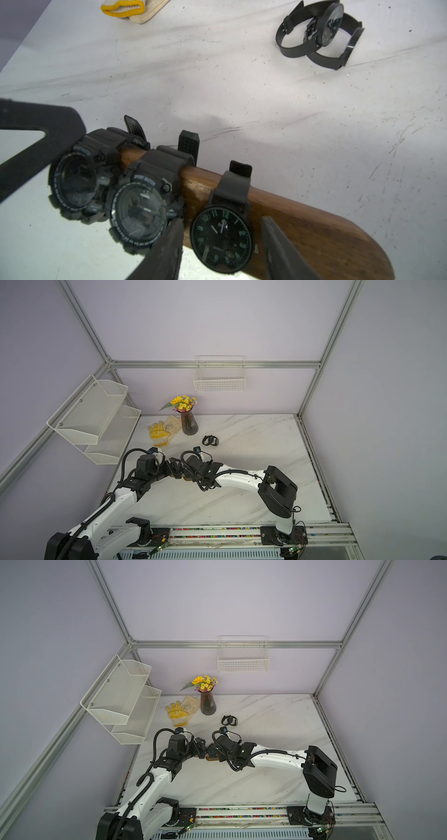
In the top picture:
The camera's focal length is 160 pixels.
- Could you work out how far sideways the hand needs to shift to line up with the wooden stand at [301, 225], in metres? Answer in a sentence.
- The sideways correction needed to align the end effector with the wooden stand at [301, 225] is 0.05 m right.
